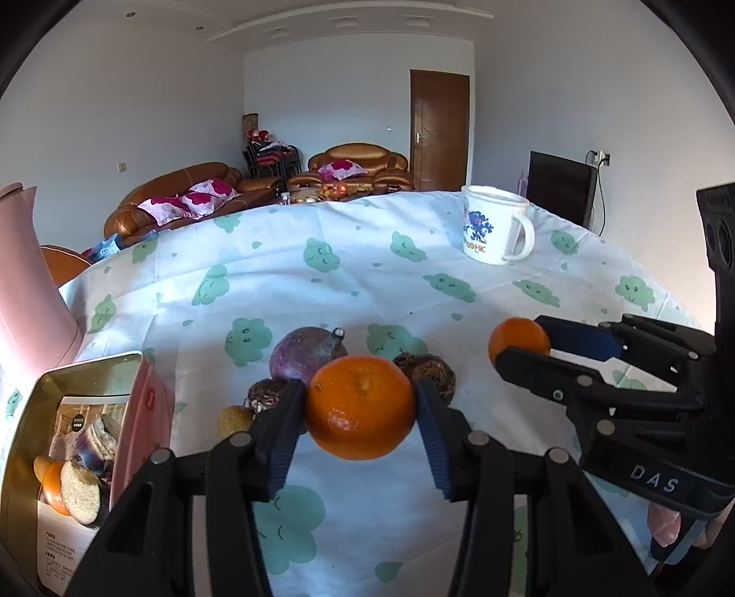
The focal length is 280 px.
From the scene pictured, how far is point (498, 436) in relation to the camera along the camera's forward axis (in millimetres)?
152

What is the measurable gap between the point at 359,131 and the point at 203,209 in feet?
8.683

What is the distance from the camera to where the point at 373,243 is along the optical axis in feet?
1.262

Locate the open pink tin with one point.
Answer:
(69, 413)

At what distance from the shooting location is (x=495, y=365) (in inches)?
4.97

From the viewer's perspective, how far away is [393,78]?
2989 mm

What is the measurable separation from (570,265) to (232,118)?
4.571m

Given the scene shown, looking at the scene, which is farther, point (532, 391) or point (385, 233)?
point (385, 233)

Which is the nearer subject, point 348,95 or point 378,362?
point 378,362

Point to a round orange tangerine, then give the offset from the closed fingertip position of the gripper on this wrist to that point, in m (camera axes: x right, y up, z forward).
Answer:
(361,407), offset (0.001, 0.001, -0.033)

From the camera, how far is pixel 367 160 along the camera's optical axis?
3.317m

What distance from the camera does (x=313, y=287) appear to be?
29.8 cm

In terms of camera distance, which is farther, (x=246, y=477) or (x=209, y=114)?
(x=209, y=114)

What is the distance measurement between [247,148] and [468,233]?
4.195m

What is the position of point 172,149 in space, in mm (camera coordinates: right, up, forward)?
(-2106, 1864, 2237)

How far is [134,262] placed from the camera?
292mm

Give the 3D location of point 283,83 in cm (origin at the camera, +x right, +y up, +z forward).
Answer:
(-117.1, 354.1, 310.8)

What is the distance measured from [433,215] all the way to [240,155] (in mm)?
4355

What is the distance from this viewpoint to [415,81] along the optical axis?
2979 mm
